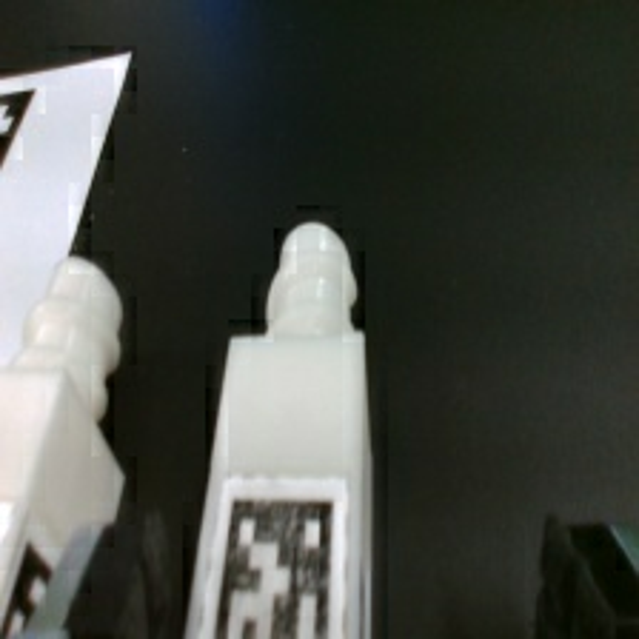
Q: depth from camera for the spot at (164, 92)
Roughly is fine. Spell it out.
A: two hundred two millimetres
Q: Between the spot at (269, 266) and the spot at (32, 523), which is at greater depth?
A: the spot at (269, 266)
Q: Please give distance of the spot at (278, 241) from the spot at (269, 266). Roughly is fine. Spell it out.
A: seven millimetres
